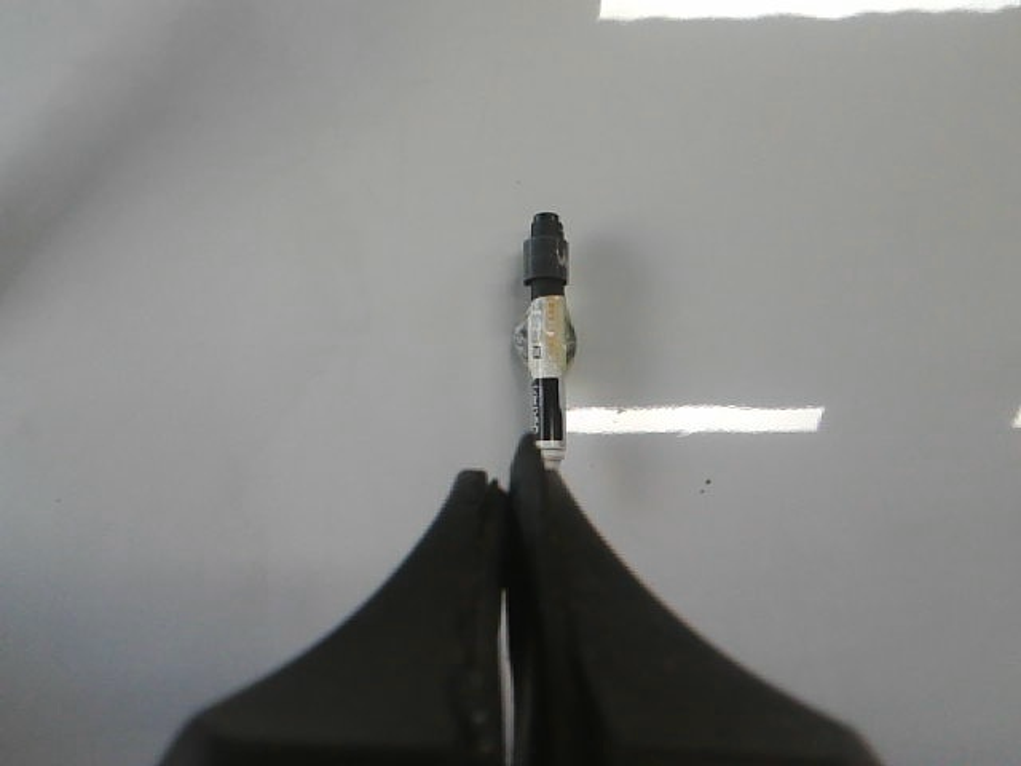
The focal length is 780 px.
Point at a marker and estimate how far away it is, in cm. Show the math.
Position in the image: (544, 335)
Edges: (518, 343), (575, 338)
Size in the image = √((575 − 518)² + (343 − 338)²) = 57 px
True size ≈ 2.8 cm
Distance = focal length × true size / size in the image = 780 × 2.8 / 57 = 38.3 cm
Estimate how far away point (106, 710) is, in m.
0.35
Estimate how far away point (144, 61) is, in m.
0.40
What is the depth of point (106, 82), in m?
0.40
